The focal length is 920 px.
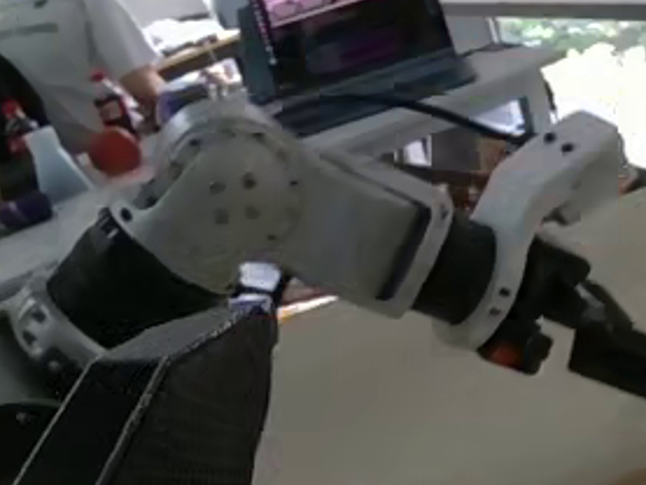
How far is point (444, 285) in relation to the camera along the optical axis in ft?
1.273

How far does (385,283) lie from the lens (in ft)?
1.263

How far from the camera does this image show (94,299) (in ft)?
1.188

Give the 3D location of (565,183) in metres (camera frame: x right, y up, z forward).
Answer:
(0.108, 0.026, 0.403)

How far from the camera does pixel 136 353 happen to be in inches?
3.27

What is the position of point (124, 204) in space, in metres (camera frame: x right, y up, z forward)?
(-0.074, 0.014, 0.366)

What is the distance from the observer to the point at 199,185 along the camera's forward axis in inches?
13.79

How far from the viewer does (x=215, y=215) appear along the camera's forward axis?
0.357 metres

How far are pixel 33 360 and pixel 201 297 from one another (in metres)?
0.067

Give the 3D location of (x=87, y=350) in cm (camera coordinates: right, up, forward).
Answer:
(-8.7, -4.1, 35.9)

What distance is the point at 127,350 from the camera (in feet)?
0.276

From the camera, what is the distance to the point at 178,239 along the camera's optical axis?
355 mm

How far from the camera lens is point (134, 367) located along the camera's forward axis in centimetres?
7.9

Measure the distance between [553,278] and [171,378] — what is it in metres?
0.346
